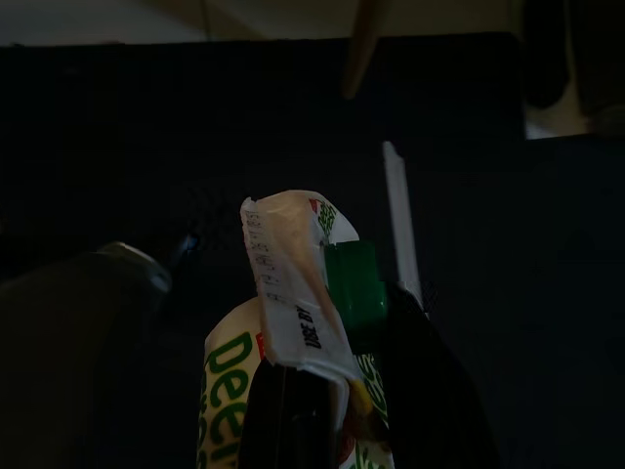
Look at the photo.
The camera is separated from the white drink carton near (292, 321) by 0.068 meters.
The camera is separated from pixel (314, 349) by 0.066 meters.
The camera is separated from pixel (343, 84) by 0.653 meters.
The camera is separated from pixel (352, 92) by 0.665 meters.
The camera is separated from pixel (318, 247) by 0.090 meters.
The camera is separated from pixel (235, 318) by 0.129 meters.
